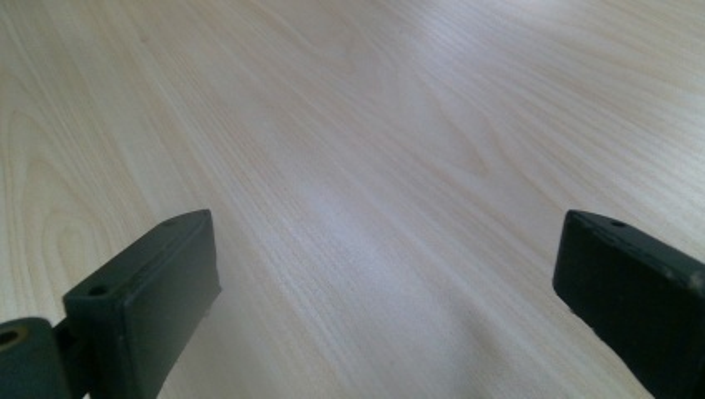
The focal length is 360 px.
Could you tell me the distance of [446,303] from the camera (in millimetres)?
138

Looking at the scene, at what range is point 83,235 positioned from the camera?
0.516ft

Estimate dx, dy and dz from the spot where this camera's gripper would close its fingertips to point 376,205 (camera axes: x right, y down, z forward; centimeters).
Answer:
(0.2, -0.4, 4.9)

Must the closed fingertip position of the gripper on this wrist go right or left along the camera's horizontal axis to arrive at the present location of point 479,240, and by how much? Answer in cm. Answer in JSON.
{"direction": "right", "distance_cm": 4.5}

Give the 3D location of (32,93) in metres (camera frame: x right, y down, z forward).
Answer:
(-0.181, -0.059, 0.203)

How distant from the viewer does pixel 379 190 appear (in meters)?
0.165

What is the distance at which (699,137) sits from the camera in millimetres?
176

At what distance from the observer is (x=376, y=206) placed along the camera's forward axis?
161mm

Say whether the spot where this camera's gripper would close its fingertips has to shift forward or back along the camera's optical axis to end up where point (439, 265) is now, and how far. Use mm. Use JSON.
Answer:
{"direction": "forward", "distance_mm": 34}

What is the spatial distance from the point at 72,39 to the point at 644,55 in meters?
0.348

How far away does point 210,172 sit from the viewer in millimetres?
173

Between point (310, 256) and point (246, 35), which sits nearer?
point (310, 256)

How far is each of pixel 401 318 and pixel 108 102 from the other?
0.632ft

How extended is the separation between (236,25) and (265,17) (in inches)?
0.76

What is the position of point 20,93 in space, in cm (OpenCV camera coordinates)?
(-18.7, -6.0, 20.3)

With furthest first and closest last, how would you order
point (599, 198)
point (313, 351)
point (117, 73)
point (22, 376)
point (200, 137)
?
point (117, 73) > point (200, 137) > point (599, 198) > point (313, 351) > point (22, 376)

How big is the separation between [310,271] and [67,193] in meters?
0.123

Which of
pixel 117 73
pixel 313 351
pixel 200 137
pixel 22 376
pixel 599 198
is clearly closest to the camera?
pixel 22 376

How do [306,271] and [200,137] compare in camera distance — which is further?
[200,137]

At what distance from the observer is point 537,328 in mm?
132

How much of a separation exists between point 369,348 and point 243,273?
0.058 m

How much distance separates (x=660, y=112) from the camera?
185 millimetres

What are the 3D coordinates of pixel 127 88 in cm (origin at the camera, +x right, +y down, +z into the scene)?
(-12.7, -6.3, 20.4)

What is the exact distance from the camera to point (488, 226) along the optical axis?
0.506 ft

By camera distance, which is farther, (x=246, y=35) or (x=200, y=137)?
(x=246, y=35)

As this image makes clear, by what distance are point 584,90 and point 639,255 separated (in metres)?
0.158

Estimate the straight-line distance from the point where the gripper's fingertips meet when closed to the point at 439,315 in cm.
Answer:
5.0
